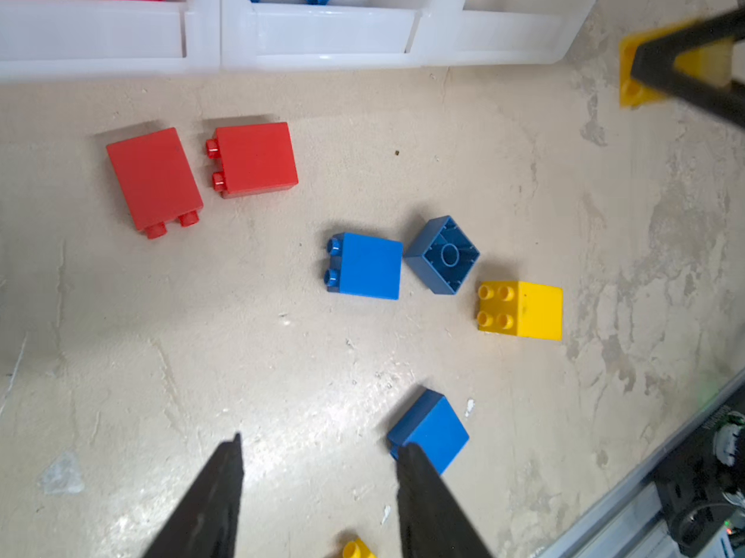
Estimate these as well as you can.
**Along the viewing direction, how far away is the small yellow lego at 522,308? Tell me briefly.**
The small yellow lego at 522,308 lies at roughly 244 millimeters from the camera.

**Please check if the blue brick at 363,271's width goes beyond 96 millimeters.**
nope

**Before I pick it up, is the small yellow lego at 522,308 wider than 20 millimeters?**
yep

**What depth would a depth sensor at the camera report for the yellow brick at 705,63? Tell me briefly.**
From the lens, the yellow brick at 705,63 is about 181 millimeters away.

